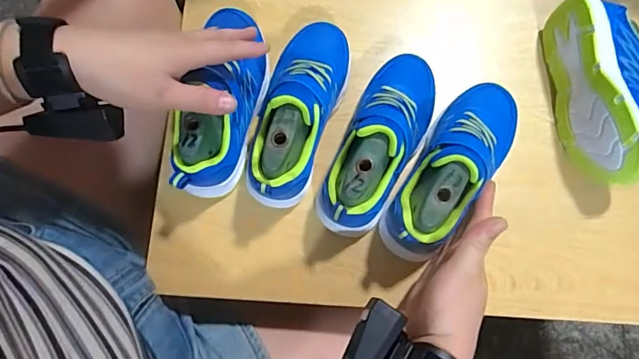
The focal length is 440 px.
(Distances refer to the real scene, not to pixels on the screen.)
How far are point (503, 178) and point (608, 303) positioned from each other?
164 mm

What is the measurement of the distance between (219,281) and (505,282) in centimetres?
29.5

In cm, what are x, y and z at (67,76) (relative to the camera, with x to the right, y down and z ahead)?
(-18.5, -7.6, 32.4)

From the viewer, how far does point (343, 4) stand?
0.527 m

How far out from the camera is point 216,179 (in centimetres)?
44.1

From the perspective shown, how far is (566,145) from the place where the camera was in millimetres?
487

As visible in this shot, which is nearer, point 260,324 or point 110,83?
point 110,83

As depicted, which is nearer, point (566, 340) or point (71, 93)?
point (71, 93)

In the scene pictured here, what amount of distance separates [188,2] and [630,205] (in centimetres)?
55.2

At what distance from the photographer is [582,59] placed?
0.453 metres

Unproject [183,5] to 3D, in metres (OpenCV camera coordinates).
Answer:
(-0.162, -0.208, 0.527)

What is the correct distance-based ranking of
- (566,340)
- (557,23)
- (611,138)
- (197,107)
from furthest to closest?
(566,340)
(557,23)
(611,138)
(197,107)

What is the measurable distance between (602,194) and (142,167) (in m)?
0.504

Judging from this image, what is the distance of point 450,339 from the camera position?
0.341m

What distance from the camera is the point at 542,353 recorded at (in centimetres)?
115.5

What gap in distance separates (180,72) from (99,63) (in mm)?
60

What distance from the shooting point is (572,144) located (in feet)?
1.562

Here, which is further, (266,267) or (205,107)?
(266,267)

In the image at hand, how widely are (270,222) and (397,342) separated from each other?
0.182 meters

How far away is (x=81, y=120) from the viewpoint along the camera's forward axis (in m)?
0.357

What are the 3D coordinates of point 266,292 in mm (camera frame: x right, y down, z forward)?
(-54, 116, 452)

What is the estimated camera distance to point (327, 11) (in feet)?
1.713

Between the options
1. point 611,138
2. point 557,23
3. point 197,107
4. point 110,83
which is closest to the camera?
point 110,83
